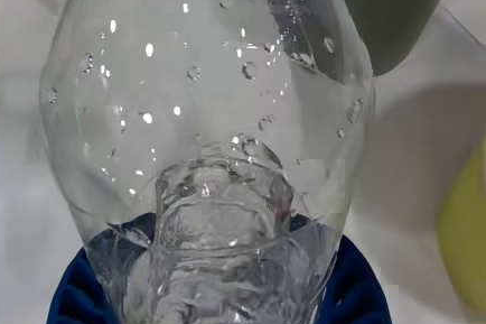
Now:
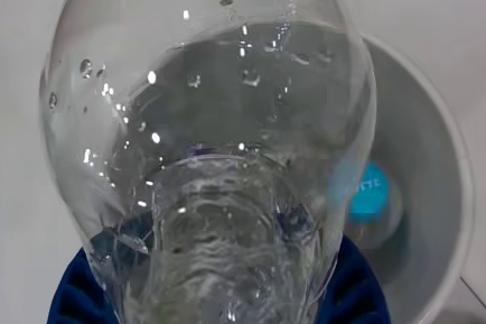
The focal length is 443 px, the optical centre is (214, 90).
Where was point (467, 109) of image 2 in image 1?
out of view
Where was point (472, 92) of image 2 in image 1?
out of view
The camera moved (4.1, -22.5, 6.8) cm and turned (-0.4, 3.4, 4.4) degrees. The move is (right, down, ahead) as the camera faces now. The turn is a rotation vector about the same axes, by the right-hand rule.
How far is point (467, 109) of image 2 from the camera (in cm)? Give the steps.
Match in image 1: out of view, so can't triangulate
Depth: about 46.3 cm
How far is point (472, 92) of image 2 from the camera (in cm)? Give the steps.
Match in image 1: out of view, so can't triangulate
Depth: about 46.8 cm
